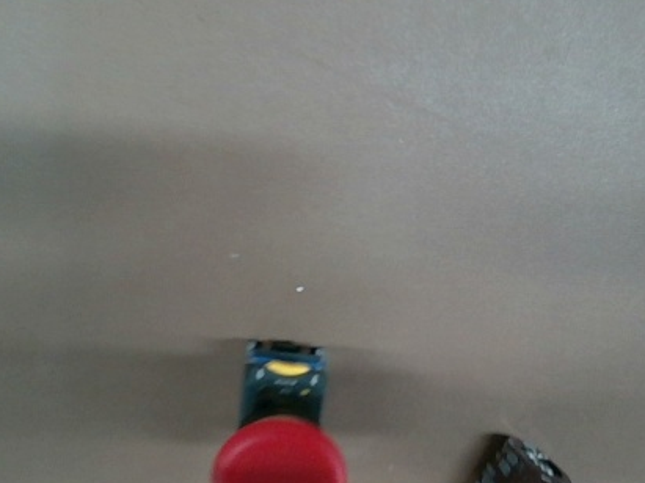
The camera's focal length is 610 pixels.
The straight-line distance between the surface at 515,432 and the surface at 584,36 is 15 centimeters.
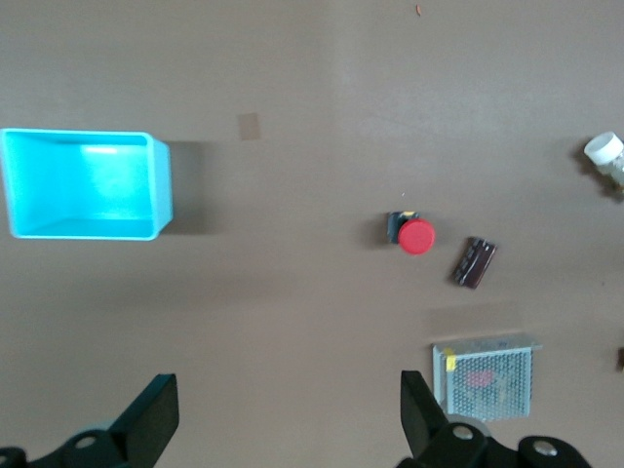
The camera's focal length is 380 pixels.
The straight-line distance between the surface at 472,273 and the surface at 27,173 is 51 centimeters.
